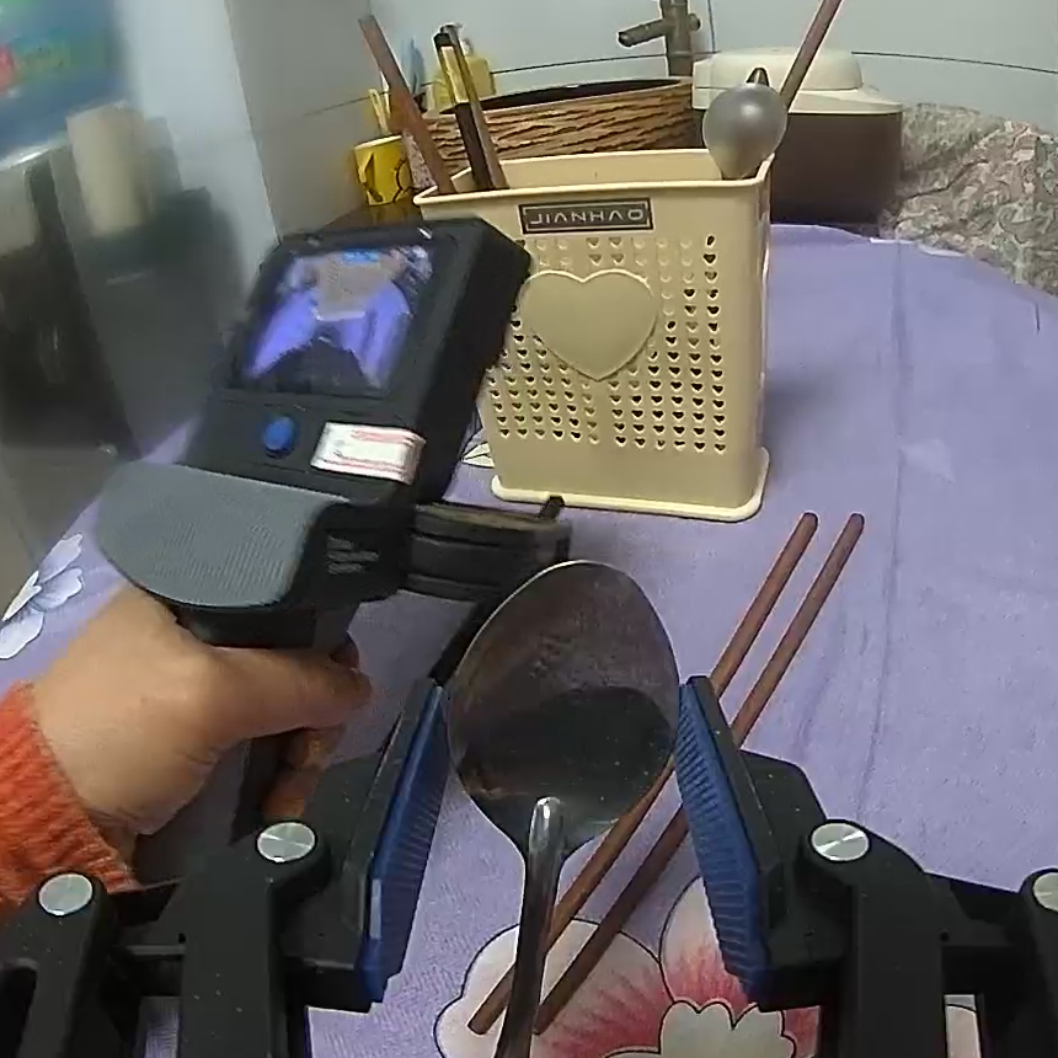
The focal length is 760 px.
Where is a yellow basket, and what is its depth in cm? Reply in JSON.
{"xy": [624, 393], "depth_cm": 32.1}
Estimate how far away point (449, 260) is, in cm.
18.5
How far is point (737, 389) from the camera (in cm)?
30.3
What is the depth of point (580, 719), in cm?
12.5
